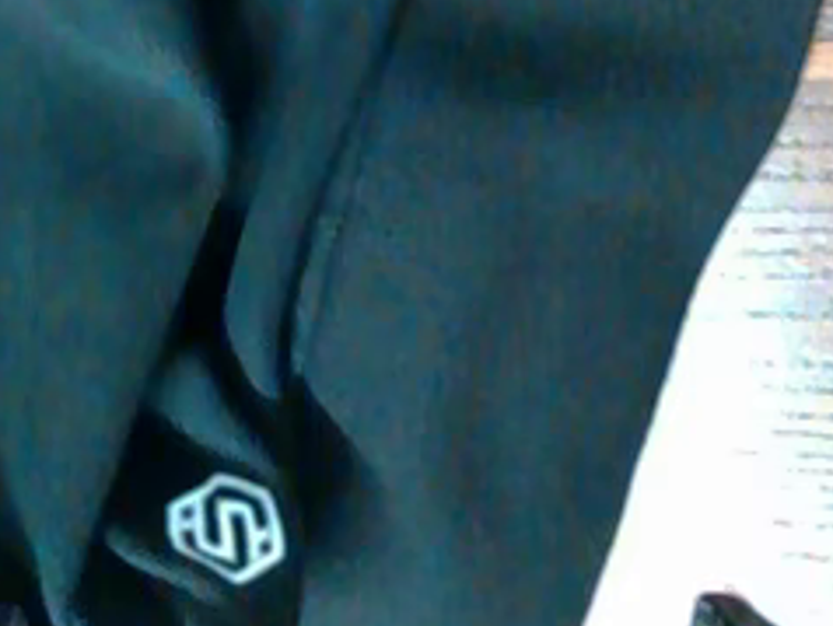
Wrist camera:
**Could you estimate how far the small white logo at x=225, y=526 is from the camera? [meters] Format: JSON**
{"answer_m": 0.185}

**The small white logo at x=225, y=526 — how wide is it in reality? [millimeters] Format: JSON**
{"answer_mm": 16}

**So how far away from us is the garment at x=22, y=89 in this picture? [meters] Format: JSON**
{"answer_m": 0.185}

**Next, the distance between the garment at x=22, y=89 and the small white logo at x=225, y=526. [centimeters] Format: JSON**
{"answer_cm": 7.9}

